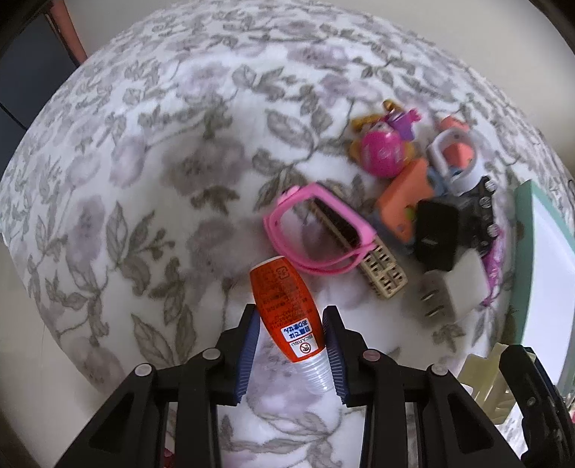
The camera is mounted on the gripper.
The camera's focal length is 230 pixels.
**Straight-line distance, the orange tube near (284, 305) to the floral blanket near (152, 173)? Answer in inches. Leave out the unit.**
6.0

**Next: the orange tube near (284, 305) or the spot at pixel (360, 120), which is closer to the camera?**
orange tube near (284, 305)

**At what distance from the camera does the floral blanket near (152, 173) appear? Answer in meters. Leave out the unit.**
0.165

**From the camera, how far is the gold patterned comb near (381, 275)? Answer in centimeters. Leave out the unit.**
13.2

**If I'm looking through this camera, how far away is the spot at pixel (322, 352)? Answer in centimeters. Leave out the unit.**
10.6

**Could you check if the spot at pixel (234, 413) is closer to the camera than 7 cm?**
nope

